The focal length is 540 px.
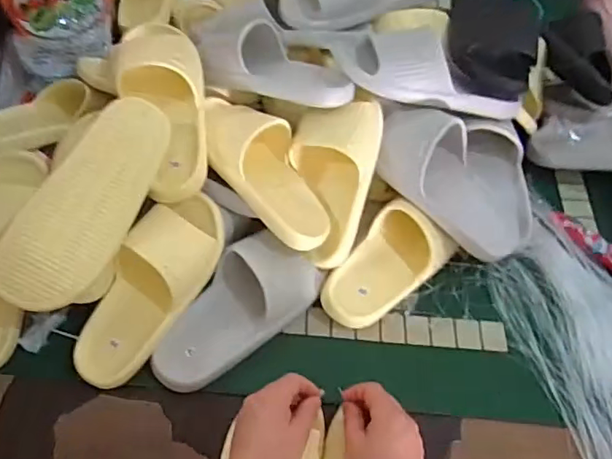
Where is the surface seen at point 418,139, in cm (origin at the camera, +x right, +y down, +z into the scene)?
(13.8, -11.1, 69.4)

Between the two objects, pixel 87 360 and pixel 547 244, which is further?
pixel 547 244

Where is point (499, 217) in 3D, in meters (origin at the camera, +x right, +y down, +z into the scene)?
(0.250, -0.015, 0.731)

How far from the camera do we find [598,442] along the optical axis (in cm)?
61.6

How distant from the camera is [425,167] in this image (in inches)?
27.00

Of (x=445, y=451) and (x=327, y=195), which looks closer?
(x=445, y=451)

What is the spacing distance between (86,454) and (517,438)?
0.48 meters

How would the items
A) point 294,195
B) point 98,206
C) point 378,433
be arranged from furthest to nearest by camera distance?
point 294,195 → point 98,206 → point 378,433

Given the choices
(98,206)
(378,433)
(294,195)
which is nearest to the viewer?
(378,433)

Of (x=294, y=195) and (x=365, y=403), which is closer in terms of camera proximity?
(x=365, y=403)

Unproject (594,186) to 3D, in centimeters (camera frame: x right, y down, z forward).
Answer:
(41.0, -6.0, 82.0)

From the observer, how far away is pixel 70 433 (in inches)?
22.32

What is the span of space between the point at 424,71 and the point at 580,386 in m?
0.42

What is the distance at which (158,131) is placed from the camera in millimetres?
609

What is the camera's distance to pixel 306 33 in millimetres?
814

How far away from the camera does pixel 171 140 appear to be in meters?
0.65

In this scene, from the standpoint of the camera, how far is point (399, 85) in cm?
70.0

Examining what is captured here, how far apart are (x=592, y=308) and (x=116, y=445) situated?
0.60 meters

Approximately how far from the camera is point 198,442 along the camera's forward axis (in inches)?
23.26

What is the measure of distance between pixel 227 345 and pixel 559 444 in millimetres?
386

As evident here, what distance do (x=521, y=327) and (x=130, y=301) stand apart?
1.569 feet

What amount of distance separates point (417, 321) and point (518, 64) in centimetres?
37.3

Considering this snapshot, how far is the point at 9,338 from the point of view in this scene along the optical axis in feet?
1.98
